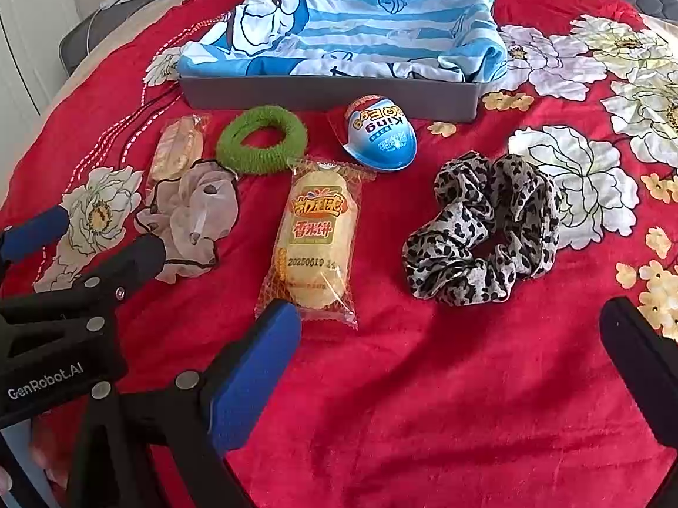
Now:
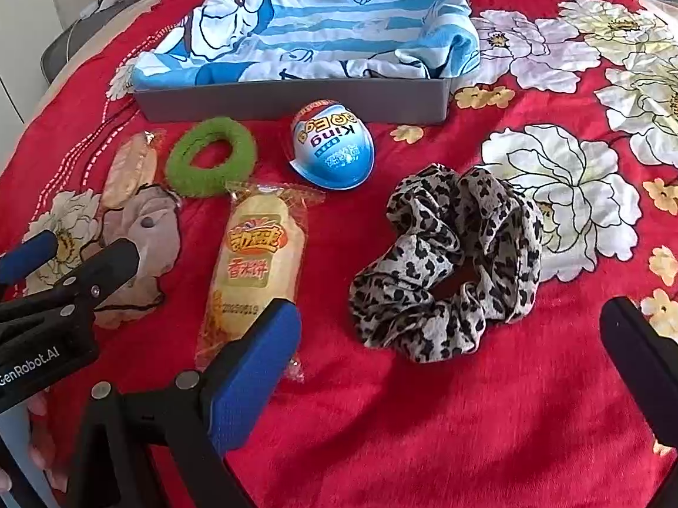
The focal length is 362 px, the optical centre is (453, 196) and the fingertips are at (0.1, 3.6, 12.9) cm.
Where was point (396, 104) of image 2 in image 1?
[434, 103]
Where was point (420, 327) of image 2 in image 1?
[465, 275]
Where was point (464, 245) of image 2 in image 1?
[496, 216]
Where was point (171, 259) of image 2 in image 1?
[229, 225]
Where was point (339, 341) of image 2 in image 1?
[390, 293]
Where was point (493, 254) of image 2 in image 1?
[522, 222]
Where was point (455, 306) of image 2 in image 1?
[491, 262]
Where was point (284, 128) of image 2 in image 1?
[336, 117]
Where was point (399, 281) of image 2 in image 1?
[447, 239]
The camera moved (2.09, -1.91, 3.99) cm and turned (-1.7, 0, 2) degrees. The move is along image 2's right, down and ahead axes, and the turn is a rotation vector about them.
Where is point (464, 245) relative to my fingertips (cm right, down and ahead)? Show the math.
Same point in image 1: (496, 216)
Lens distortion: small
Corrected for the turn = (496, 216) rotated by (1.7, 0, -2) degrees = (496, 204)
Shift in y = 204 - 245 = -41 px
Pixels from centre = 204 - 196 = 8 px
Depth = (focal length · move down - pixels from centre · move ahead) / shift = (362 · (-1.91) - 8 · 3.99) / (-41) = (-691.42 - 31.92) / (-41) = -723.34 / (-41) = 17.6 cm
Right of the camera = (x - centre x) · depth / focal length = (464 - 453) · 17.6 / 362 = 0.5 cm
Down from the camera = (y - centre y) · depth / focal length = (245 - 196) · 17.6 / 362 = 2.4 cm
From the fingertips = (right, down, depth) - fingertips = (0.5, 2.4, 17.6) - (0.1, 3.6, 12.9) = (0.4, -1.2, 4.7) cm
Would closing now pinch that exact spot? no
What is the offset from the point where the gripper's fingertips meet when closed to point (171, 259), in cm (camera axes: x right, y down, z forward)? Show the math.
Same point in image 1: (229, 225)
Lens distortion: too large to triangulate
Depth ≈ 15.6 cm
Right of the camera ≈ -16.0 cm
Down from the camera ≈ 3.6 cm
From the fingertips = (right, down, depth) - fingertips = (-16.0, 3.6, 15.6) - (0.1, 3.6, 12.9) = (-16.1, 0.0, 2.7) cm
Would closing now pinch that exact spot? no
